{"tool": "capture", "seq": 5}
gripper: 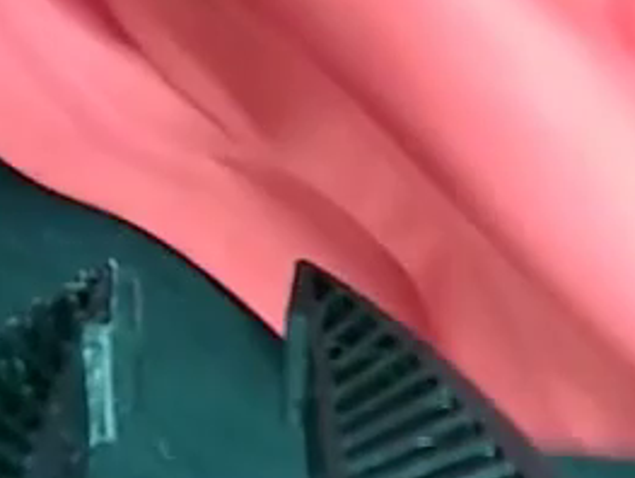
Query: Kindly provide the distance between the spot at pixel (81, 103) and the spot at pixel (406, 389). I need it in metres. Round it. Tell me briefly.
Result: I get 0.06 metres.
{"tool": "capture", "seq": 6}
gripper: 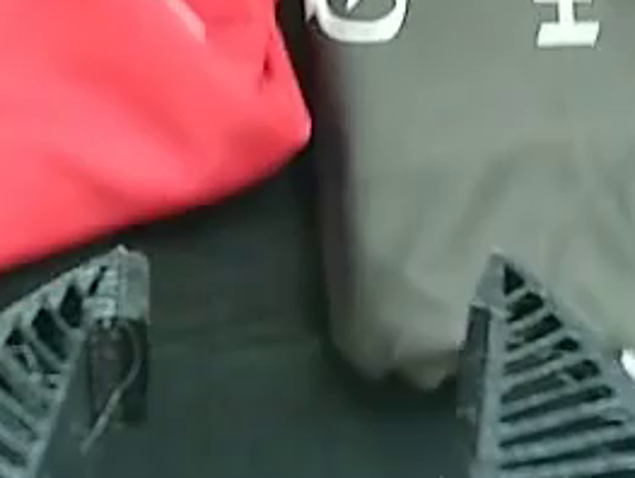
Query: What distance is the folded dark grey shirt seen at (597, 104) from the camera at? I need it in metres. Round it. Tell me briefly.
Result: About 0.33 metres from the camera.
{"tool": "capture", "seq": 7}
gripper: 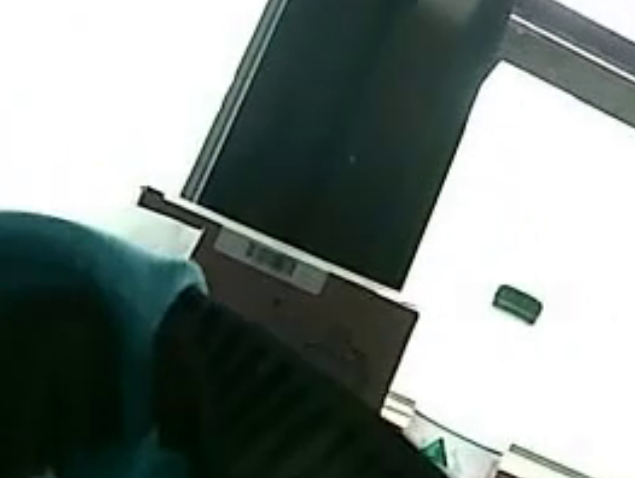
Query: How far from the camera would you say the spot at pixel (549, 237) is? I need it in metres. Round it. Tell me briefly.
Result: I'd say 1.22 metres.
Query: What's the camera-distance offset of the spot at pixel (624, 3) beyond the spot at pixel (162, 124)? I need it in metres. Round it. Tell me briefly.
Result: The spot at pixel (624, 3) is farther by 0.16 metres.
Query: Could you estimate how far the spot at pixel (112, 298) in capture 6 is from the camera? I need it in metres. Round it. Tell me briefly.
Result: Estimated at 0.12 metres.
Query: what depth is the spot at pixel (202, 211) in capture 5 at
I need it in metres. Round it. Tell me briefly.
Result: It's 0.15 metres away.
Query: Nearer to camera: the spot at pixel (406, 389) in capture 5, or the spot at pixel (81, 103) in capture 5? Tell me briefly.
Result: I'd say the spot at pixel (406, 389) in capture 5.
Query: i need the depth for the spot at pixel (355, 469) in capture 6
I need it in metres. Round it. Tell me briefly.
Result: It's roughly 0.33 metres from the lens.
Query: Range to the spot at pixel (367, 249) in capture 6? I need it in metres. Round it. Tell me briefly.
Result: Maybe 0.31 metres.
